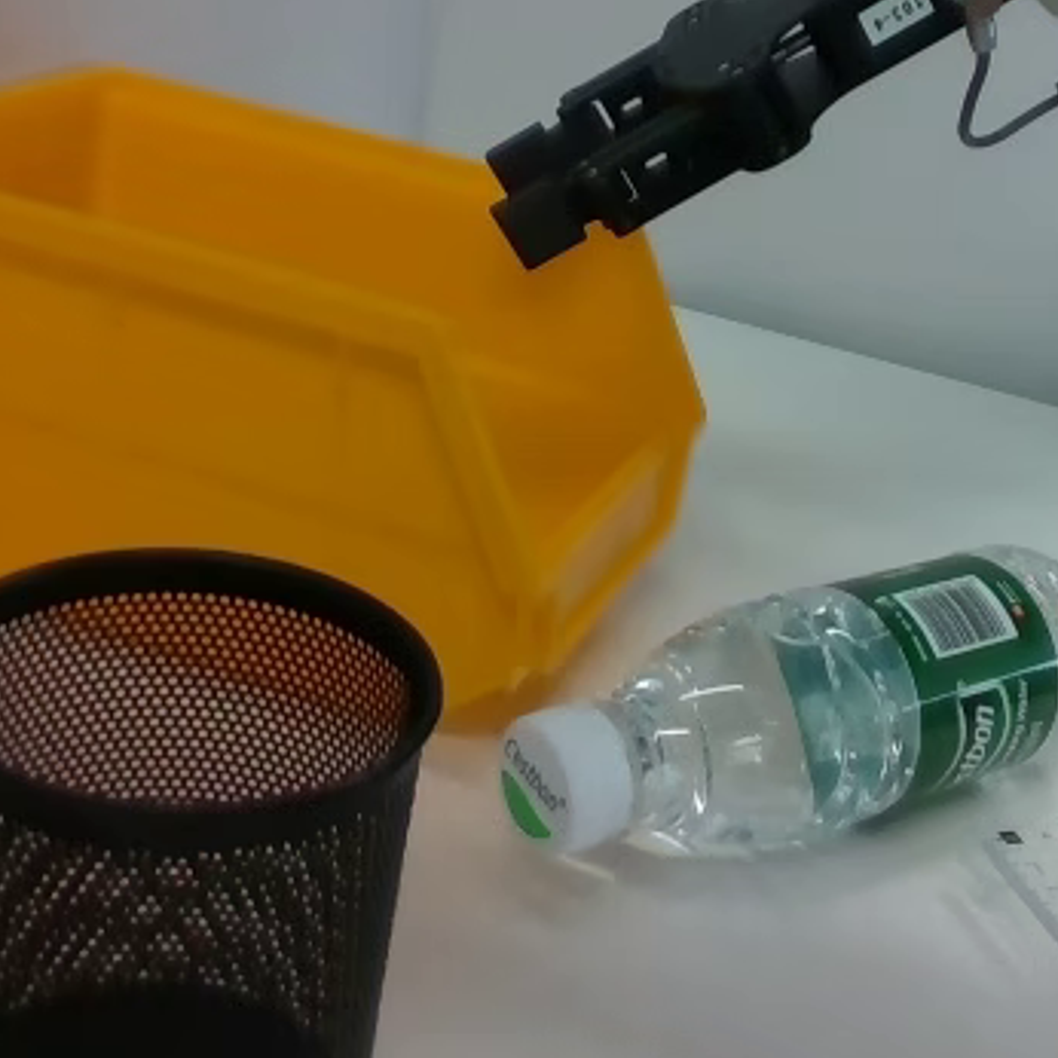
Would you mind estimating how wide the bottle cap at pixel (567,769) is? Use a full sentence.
From the image, the width of the bottle cap at pixel (567,769) is estimated at 2.9 centimeters.

